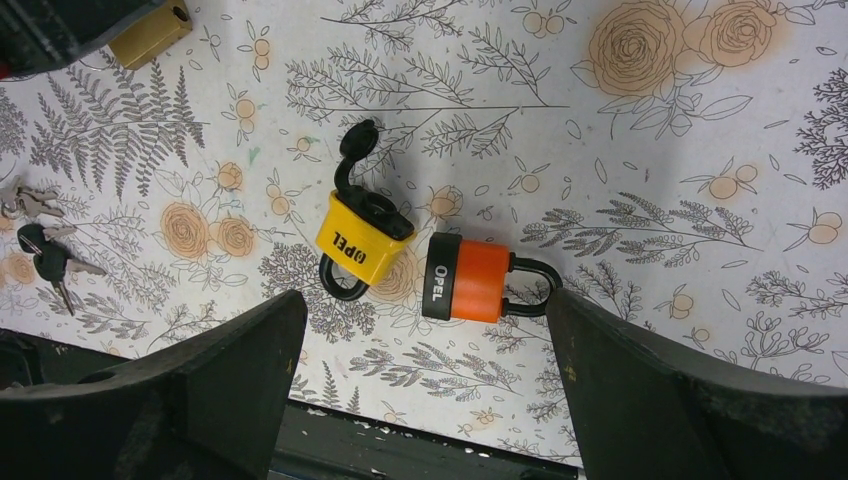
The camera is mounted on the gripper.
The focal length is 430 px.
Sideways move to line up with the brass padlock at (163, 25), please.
left by 14.9 cm
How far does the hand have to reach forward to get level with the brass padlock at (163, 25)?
around 16.8 cm
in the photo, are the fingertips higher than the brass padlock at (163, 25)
no
